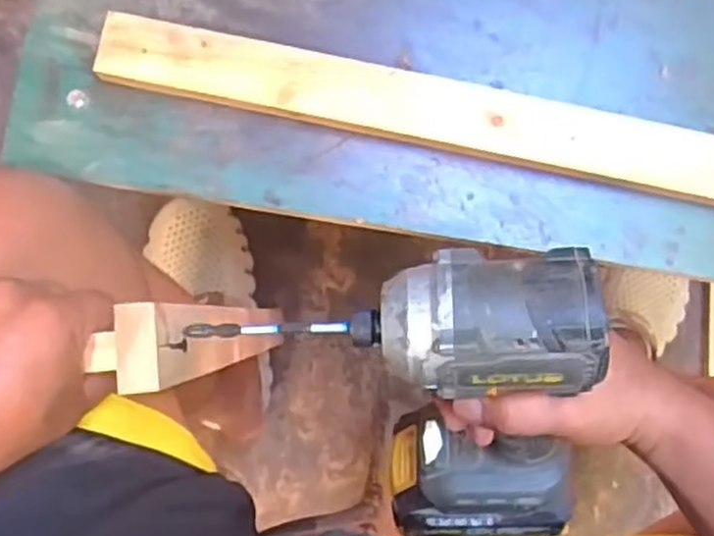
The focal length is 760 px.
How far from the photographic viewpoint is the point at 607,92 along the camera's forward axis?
499 mm

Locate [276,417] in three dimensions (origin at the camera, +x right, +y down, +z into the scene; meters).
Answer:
(-0.099, 0.185, 0.950)

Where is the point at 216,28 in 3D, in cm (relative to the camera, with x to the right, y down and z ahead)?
(-9.1, -15.6, 50.2)

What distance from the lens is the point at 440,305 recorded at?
33.3cm

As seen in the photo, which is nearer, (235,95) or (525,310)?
(525,310)

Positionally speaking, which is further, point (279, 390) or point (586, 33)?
point (279, 390)

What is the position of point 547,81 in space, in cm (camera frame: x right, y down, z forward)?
(12.8, -12.5, 49.9)

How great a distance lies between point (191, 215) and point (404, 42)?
0.47 metres

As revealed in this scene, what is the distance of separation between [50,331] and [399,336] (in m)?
0.16

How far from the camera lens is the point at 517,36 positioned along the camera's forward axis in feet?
1.64

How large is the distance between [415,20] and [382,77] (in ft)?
0.18

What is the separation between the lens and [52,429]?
36.0 centimetres

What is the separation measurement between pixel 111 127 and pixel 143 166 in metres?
0.03

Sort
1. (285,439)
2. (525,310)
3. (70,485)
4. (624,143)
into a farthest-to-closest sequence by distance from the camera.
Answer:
(285,439), (624,143), (70,485), (525,310)

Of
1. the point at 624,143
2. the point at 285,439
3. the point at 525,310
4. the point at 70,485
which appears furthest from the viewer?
the point at 285,439

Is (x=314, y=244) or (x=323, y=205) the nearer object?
(x=323, y=205)

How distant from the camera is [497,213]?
0.49 metres

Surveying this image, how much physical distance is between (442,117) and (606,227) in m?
0.13

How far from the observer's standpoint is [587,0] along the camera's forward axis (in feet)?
1.65

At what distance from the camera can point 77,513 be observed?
1.230 ft

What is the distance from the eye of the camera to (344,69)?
0.48 m

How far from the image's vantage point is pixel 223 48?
0.48 metres

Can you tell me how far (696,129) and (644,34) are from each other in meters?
0.07
